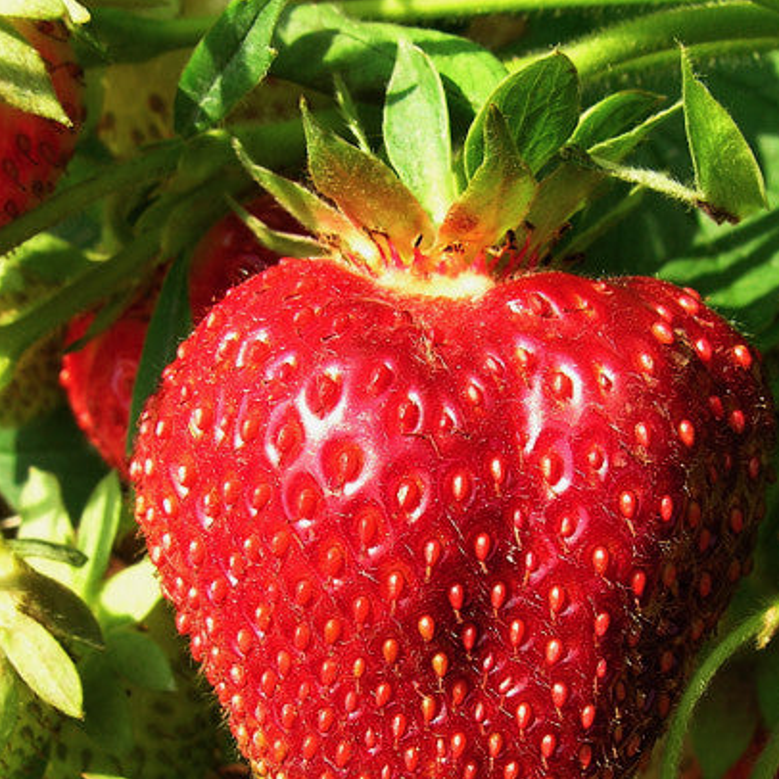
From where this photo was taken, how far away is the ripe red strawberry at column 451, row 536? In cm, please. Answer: 16.3
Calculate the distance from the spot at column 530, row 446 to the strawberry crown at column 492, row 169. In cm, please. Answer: 1.9
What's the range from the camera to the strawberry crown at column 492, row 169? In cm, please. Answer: 16.9
